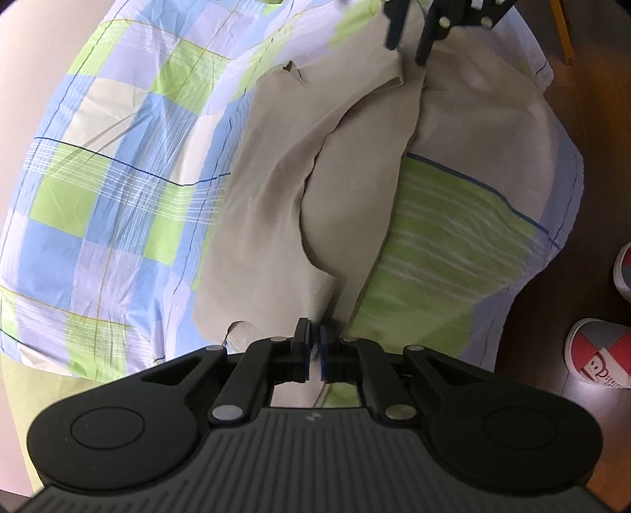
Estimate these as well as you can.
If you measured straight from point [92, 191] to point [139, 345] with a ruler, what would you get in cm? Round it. 34 centimetres.
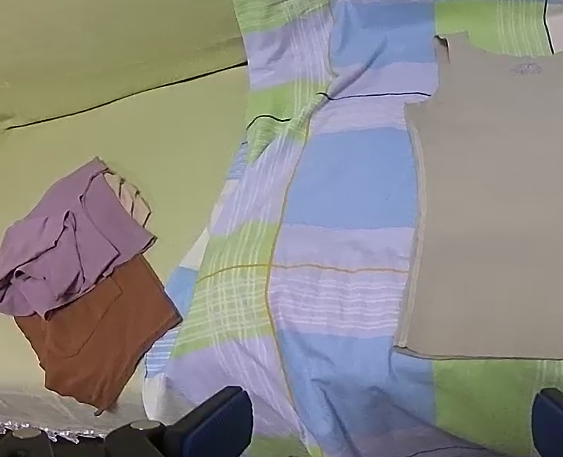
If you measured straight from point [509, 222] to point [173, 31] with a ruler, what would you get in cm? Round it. 64 centimetres.
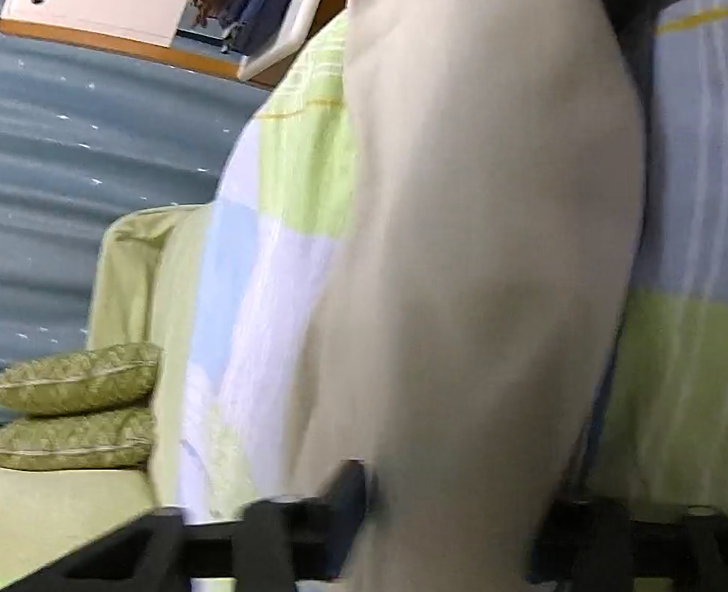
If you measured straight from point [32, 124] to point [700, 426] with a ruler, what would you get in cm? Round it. 175 centimetres.
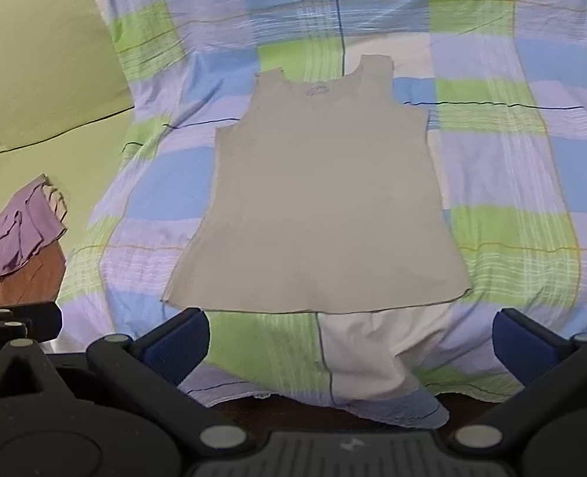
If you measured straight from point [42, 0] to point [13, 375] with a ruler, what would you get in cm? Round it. 99 centimetres.
